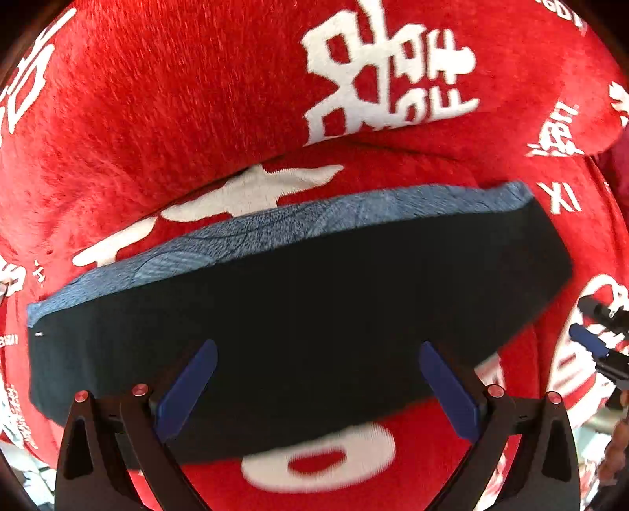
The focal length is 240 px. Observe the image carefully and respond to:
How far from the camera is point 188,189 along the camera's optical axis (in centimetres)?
19.3

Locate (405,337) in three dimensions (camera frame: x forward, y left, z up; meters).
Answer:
(0.167, -0.066, -0.052)

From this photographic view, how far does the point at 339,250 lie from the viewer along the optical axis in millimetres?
180

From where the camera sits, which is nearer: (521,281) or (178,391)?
(178,391)

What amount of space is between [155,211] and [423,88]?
287mm

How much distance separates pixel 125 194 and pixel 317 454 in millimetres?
278

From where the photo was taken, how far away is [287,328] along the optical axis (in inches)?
6.57

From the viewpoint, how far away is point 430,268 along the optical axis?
0.592ft

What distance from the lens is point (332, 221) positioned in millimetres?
176

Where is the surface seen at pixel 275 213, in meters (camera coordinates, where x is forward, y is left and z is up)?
(0.178, 0.031, 0.041)

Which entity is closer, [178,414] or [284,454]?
[178,414]

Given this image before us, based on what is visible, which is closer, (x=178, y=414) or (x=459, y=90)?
(x=178, y=414)

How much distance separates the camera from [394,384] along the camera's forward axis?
0.16 metres

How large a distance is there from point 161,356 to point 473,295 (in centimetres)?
27.1

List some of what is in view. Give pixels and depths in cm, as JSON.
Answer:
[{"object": "pants", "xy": [301, 314], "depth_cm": 16.9}, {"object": "red blanket", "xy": [177, 98], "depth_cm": 11.9}]

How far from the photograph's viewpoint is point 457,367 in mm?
75

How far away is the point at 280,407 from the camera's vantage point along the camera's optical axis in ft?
0.50

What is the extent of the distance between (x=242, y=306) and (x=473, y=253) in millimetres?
202
